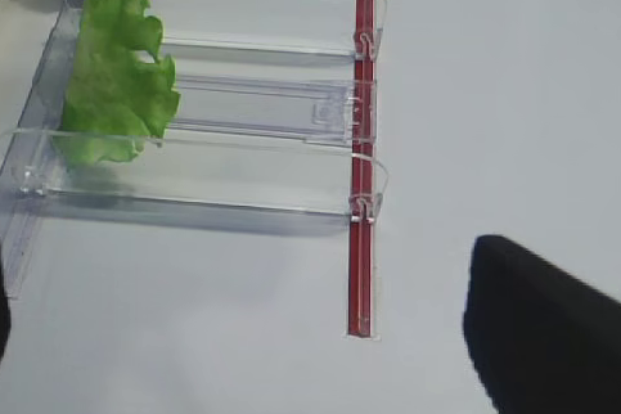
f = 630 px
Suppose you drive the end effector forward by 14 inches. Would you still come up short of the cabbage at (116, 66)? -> No.
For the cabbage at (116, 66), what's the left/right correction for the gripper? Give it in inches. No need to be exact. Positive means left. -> +2
